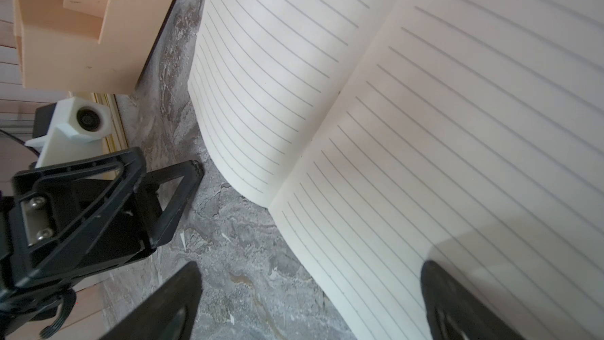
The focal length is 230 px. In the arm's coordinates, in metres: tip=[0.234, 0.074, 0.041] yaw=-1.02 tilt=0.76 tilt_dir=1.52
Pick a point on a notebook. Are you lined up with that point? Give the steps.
Notebook: pixel (420, 90)
Spot straight below the gripper: (353, 244)
Error right in the picture ~ 0.031 m
Error up in the picture ~ 0.073 m
Picture right, in the arm's axes = (cos(yaw), sin(yaw)) = (cos(-1.02), sin(-1.02)) = (0.523, -0.852)
Picture up, in the arm's axes = (-sin(yaw), cos(yaw)) = (0.852, 0.523)
Move = error right * picture right + error up * picture up = 0.031 * (0.523, -0.852) + 0.073 * (0.852, 0.523) = (0.078, 0.012) m
Target = tip + move = (0.234, 0.074) + (0.078, 0.012) = (0.312, 0.086) m
Distance to move = sqrt(0.078**2 + 0.012**2) = 0.079 m
Lined up (within 0.02 m)? 0.079 >= 0.02, so no
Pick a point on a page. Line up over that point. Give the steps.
Page: pixel (297, 5)
Spot straight below the gripper: (353, 244)
Error right in the picture ~ -0.020 m
Error up in the picture ~ 0.112 m
Picture right, in the arm's axes = (cos(yaw), sin(yaw)) = (cos(-1.02), sin(-1.02)) = (0.523, -0.852)
Picture up, in the arm's axes = (-sin(yaw), cos(yaw)) = (0.852, 0.523)
Move = error right * picture right + error up * picture up = -0.020 * (0.523, -0.852) + 0.112 * (0.852, 0.523) = (0.085, 0.076) m
Target = tip + move = (0.234, 0.074) + (0.085, 0.076) = (0.319, 0.150) m
Distance to move = sqrt(0.085**2 + 0.076**2) = 0.114 m
Lined up already (within 0.02 m)? 0.114 >= 0.02, so no
